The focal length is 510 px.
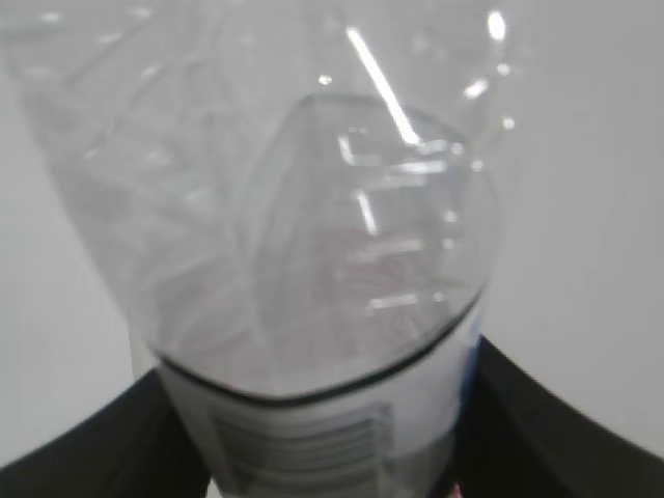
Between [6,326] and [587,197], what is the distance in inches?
14.40

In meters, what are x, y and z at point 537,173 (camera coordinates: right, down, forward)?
(0.130, -0.036, 0.328)

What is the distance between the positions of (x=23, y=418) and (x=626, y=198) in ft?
1.295

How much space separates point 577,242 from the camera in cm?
31.3

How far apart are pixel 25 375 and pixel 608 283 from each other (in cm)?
36.1

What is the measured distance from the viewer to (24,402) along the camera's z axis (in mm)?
318

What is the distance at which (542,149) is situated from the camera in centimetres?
33.2

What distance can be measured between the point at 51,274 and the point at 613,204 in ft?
1.200

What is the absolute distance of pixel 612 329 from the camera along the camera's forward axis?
29.8 centimetres

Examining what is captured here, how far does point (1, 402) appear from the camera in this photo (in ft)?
0.988

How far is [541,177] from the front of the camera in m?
0.326

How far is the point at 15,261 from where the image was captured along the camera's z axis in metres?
0.321

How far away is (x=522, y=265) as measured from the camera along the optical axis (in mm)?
312

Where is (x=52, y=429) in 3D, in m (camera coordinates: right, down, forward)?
(-0.184, 0.130, 0.335)

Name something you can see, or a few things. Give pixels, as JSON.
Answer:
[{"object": "bottle", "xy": [312, 260]}]
